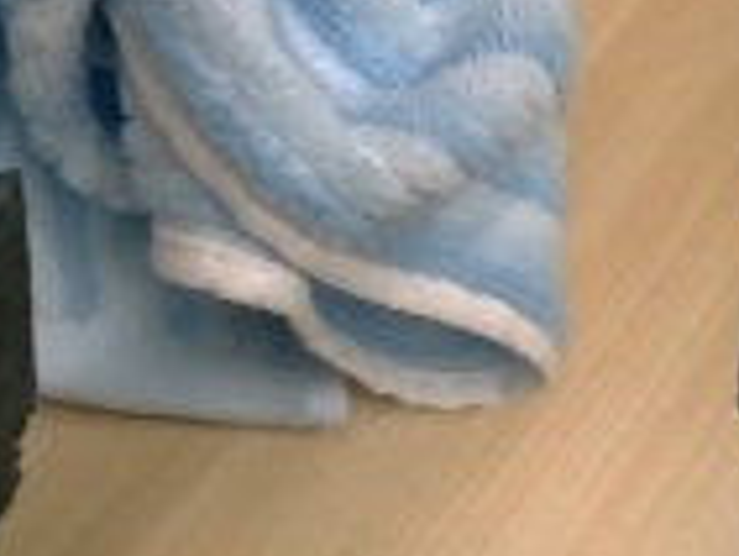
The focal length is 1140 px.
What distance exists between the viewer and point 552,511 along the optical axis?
19.9cm

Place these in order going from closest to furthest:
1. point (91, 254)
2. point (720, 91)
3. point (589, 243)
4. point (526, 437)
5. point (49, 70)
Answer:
point (49, 70), point (91, 254), point (526, 437), point (589, 243), point (720, 91)

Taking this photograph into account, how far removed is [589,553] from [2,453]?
0.423ft

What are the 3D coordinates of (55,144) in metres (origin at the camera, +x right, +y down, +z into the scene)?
(-0.046, -0.019, 0.163)

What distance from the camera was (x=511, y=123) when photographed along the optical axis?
0.537 ft

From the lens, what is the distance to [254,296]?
0.153 m

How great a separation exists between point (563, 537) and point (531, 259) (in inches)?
1.97

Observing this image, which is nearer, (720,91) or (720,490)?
(720,490)

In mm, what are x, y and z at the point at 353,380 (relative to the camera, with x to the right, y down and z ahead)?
(-3, 17, 194)

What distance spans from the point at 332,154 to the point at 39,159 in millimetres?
53

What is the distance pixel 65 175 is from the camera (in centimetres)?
16.8

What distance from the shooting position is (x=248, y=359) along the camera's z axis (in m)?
0.182

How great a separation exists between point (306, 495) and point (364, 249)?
4.8cm

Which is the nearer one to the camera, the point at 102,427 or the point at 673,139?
the point at 102,427

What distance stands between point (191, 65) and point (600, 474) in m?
0.107

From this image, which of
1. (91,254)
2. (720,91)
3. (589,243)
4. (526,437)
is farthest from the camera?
(720,91)

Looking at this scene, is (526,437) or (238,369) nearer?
(238,369)

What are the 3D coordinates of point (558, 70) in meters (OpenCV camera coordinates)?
(0.028, -0.032, 0.173)

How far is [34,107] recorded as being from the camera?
0.517ft

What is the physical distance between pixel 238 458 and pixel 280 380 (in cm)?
1.4

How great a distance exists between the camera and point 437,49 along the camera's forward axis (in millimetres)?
170

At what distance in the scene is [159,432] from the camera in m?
0.180

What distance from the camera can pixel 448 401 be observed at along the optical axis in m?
0.195
